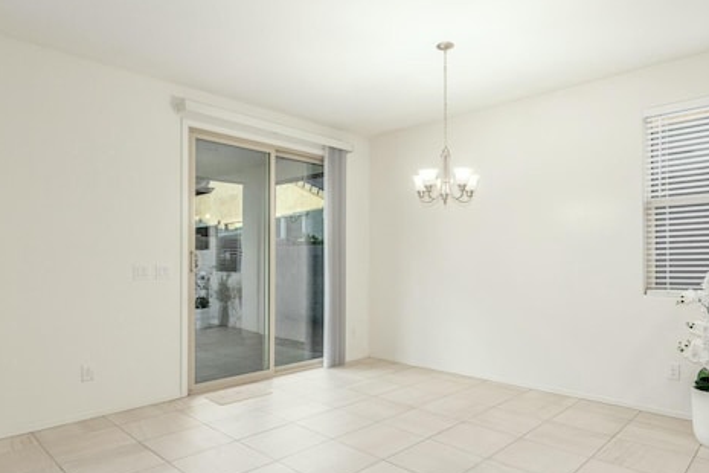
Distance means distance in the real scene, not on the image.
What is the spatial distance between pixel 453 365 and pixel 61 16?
4318 mm

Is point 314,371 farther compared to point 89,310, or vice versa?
point 314,371

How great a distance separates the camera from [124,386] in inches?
150

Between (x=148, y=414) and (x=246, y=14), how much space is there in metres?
2.97

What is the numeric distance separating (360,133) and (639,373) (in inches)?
149

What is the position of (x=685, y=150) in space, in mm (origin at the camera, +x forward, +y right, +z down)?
(3580, 2523, -653)

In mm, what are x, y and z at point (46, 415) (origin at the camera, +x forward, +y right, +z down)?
(3394, -2170, 1270)

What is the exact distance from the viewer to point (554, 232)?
13.7 feet

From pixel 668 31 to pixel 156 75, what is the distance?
3771 mm

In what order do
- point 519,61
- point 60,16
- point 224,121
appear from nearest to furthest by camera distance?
1. point 60,16
2. point 519,61
3. point 224,121

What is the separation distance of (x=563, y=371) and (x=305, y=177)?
10.7 ft

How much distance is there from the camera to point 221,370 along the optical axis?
4541 mm

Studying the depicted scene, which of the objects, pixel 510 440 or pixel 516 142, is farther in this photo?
pixel 516 142

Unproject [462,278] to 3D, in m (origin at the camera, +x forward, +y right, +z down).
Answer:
(4.84, 1.12, 0.43)

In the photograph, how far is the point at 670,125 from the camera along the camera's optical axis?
365cm

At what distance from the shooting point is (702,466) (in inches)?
105

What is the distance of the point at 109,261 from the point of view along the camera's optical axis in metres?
3.76

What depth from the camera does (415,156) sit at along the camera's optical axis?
535 centimetres

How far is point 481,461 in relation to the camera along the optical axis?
2768 millimetres

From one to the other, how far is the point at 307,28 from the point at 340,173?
7.82ft

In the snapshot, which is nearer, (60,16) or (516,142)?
(60,16)

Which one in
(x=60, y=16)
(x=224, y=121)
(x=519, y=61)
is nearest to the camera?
(x=60, y=16)

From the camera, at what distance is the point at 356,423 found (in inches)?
136
